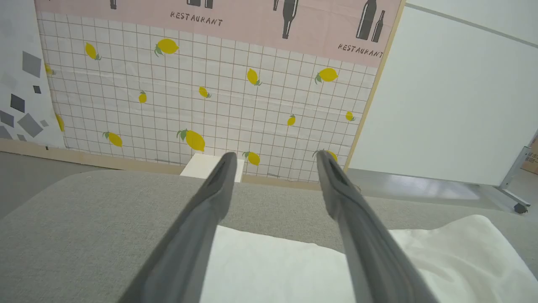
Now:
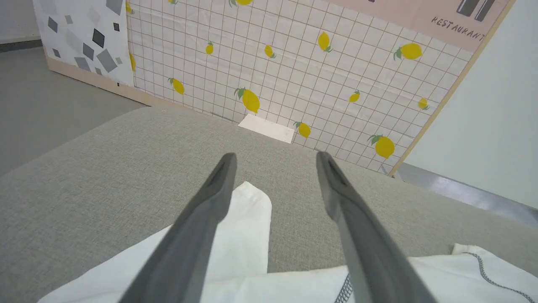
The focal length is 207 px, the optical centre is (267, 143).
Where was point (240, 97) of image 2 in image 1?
[183, 138]
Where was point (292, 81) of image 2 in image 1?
[232, 115]
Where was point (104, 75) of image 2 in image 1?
[29, 140]
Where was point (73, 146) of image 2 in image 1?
out of view
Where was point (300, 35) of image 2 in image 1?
[230, 74]
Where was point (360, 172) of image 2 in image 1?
[296, 195]
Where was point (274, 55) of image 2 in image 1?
[209, 95]
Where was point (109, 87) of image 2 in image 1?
[36, 153]
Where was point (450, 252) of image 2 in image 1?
hidden
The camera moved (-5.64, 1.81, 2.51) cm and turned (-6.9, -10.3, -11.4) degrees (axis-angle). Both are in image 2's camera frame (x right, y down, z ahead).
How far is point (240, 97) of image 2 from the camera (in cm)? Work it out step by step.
Same point in image 1: (183, 138)
Lens distortion: small
Without the rotation = (183, 138) rotated by (6.9, 10.3, 11.4) degrees = (228, 102)
Shift in x = 228 − 240 = -12 px
Pixels from centre = 228 − 267 = -39 px
Depth = (focal length × move right − pixels from centre × move ahead) ÷ shift = (207 × (-5.64) − (-39) × 2.51) ÷ (-12) = (-1167.48 − (-97.89)) ÷ (-12) = -1069.59 ÷ (-12) = 89.1 cm
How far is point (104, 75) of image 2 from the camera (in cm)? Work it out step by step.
Same point in image 1: (29, 140)
Lens distortion: too large to triangulate
Depth by eye ≈ 101.3 cm
